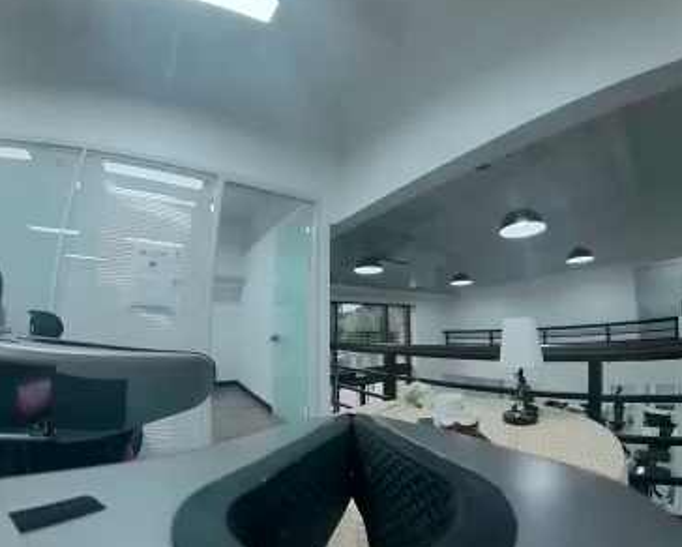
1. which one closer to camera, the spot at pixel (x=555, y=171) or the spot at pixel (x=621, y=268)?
The nearer one is the spot at pixel (x=555, y=171).
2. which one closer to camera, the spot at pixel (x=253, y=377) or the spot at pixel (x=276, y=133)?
The nearer one is the spot at pixel (x=276, y=133).
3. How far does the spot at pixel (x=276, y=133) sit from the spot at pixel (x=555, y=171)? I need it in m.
3.73 meters or so.
